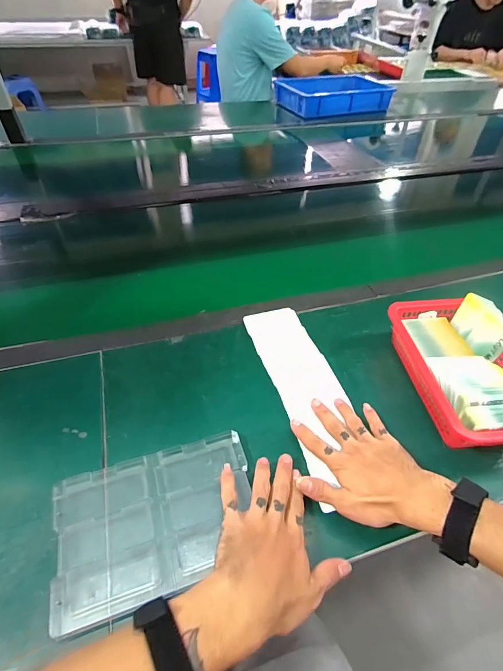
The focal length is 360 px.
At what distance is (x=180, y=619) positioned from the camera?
0.785ft

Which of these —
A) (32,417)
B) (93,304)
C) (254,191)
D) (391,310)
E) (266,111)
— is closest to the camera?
(32,417)

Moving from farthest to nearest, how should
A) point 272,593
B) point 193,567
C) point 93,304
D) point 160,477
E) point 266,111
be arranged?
point 266,111, point 93,304, point 160,477, point 193,567, point 272,593

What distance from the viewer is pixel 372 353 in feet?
1.789

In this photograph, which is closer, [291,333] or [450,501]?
[450,501]

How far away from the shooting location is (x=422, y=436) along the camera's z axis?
0.450 m

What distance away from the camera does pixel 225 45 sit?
172.7 cm

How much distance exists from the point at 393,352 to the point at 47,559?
49.6 cm

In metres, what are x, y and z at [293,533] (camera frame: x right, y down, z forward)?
(0.039, 0.183, 0.330)

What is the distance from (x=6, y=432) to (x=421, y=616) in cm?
106.3

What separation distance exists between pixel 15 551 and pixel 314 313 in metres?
0.483

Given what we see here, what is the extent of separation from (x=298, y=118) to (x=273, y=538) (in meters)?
1.546

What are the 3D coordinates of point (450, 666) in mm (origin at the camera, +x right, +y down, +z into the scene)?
(481, 799, 861)

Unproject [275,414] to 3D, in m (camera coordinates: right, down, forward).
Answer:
(0.031, 0.102, 0.459)

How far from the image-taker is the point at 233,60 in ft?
5.751

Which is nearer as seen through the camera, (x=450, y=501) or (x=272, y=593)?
(x=272, y=593)

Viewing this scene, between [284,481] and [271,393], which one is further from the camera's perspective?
[271,393]

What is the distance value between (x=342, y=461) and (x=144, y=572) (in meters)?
0.224

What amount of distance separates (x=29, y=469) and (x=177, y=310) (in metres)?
0.478

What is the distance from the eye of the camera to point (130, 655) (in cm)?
21.9

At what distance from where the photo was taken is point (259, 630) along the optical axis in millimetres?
246

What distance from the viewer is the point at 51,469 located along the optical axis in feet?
1.348

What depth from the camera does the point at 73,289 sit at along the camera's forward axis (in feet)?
2.251
